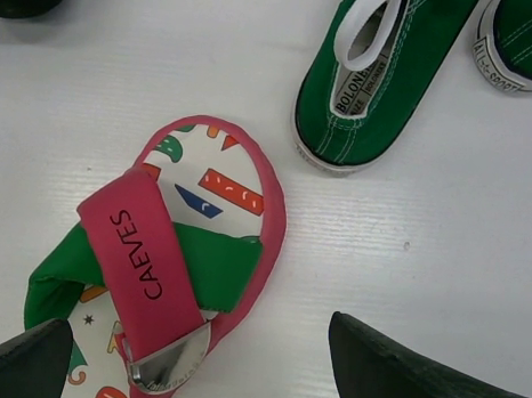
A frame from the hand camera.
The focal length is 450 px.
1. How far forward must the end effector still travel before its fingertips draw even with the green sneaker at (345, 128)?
roughly 11.5 cm
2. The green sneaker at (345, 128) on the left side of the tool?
no
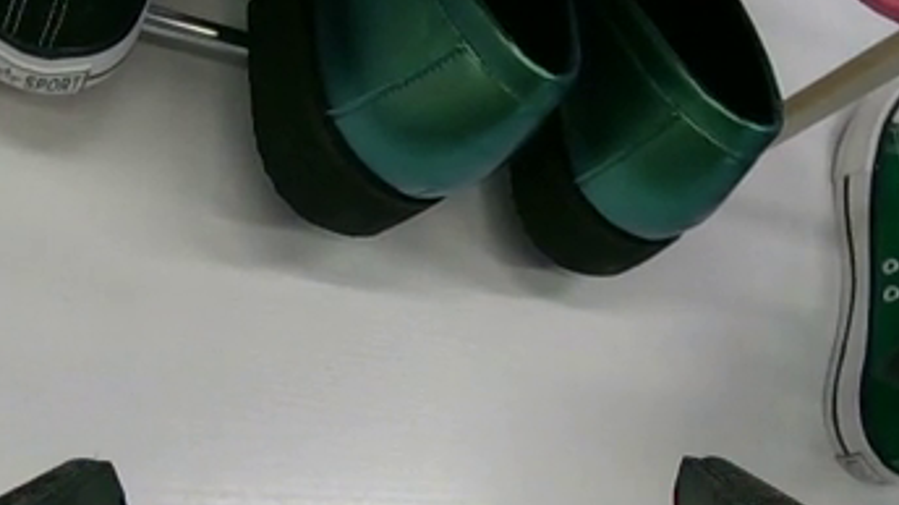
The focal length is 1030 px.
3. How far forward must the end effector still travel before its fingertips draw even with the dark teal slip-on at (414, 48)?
roughly 19.8 cm
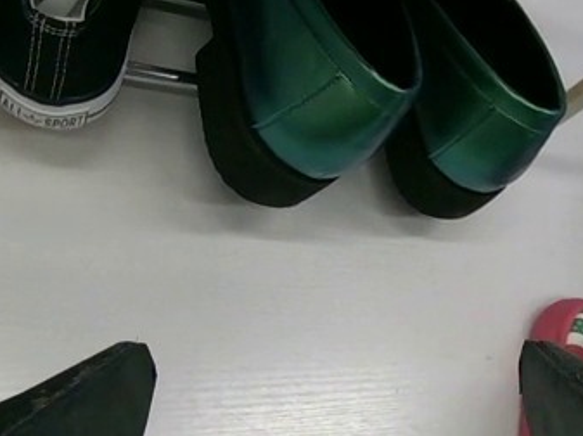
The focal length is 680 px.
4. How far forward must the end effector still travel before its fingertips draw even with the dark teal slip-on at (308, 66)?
roughly 18.8 cm
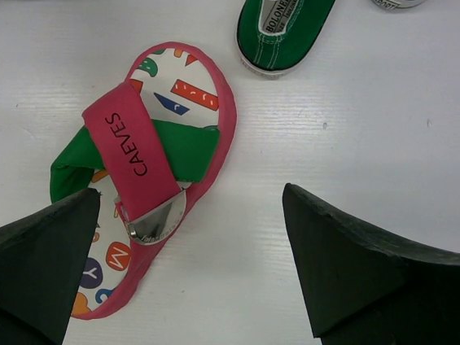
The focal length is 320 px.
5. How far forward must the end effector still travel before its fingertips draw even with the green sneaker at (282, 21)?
roughly 13.0 cm
